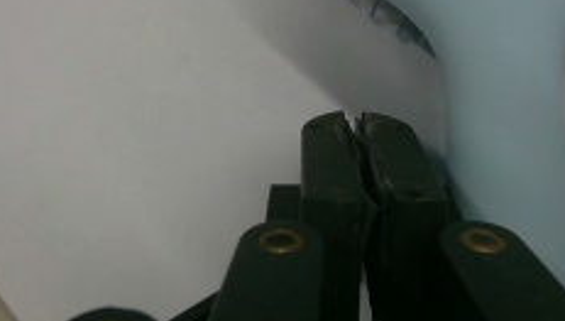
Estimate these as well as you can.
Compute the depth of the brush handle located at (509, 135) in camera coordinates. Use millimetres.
87 mm

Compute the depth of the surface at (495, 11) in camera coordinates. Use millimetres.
86 mm

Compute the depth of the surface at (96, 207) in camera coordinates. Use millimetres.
120 mm

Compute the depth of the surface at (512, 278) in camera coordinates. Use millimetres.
60 mm

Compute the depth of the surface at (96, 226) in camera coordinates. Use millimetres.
119 mm

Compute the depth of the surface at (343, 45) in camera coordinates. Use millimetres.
123 mm

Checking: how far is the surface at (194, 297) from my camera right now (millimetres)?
115 mm

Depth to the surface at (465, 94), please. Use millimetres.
90 mm

